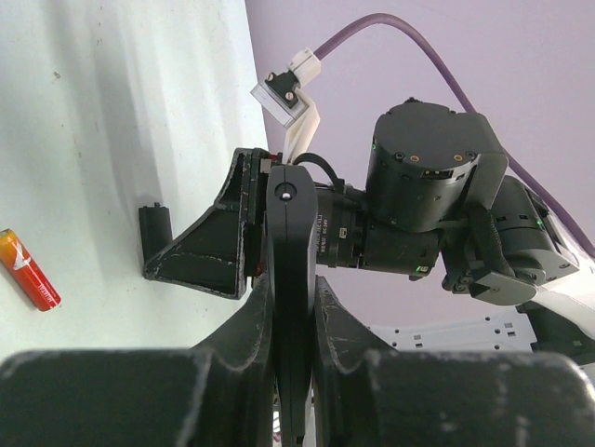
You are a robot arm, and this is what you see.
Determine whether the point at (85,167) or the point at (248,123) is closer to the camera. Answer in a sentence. Of the point at (85,167) and the point at (248,123), the camera is closer to the point at (85,167).
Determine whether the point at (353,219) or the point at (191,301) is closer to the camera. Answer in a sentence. Of the point at (353,219) and the point at (191,301), the camera is closer to the point at (353,219).
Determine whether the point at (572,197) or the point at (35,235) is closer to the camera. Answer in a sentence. Of the point at (572,197) and the point at (35,235), the camera is closer to the point at (35,235).
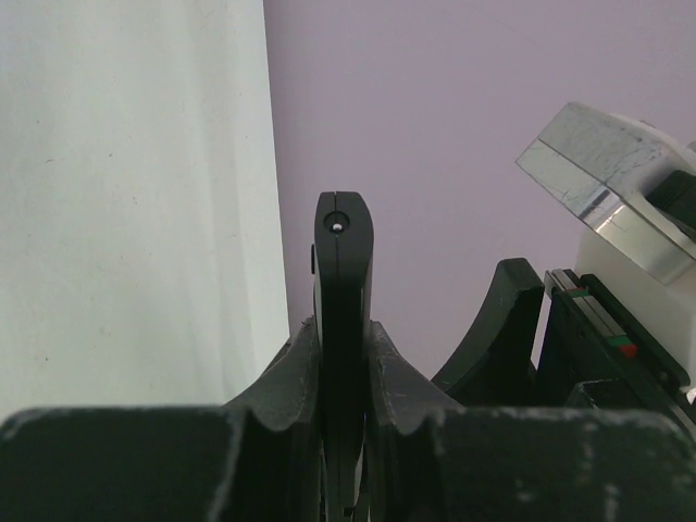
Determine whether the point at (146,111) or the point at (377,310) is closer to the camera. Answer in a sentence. Of the point at (146,111) and the point at (377,310), the camera is closer to the point at (146,111).
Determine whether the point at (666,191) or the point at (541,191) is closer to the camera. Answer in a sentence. Of the point at (666,191) and the point at (541,191), the camera is closer to the point at (666,191).
